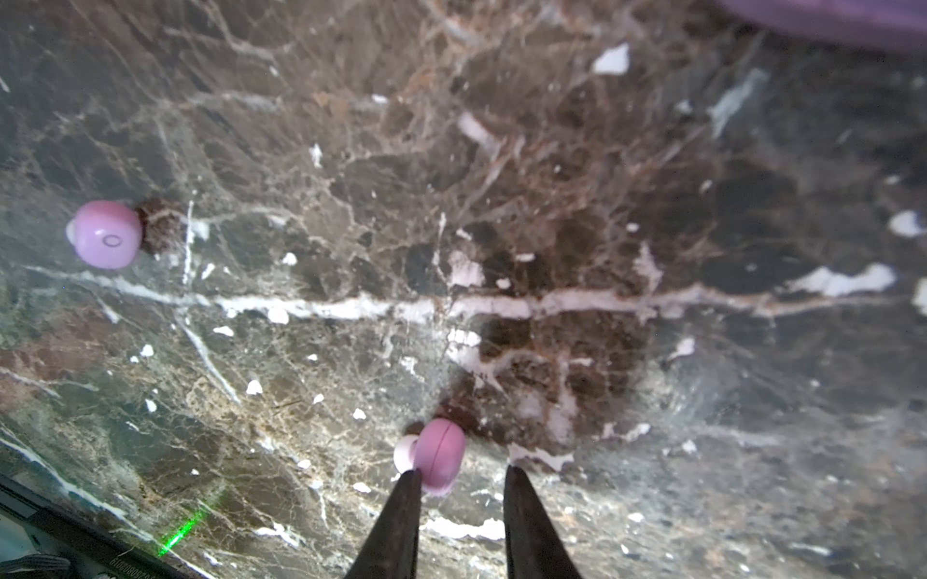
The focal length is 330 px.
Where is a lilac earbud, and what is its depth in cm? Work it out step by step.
Location: (104, 227)
Opposite edges: (85, 261), (126, 207)
Size in the image = √((126 - 85)² + (261 - 207)²) = 68 px
Actual size ≈ 2.1 cm
Distance = focal length × actual size / size in the image = 330 × 2.1 / 68 = 10.2 cm
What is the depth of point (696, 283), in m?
0.072
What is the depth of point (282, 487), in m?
0.142
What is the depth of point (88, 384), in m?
0.159
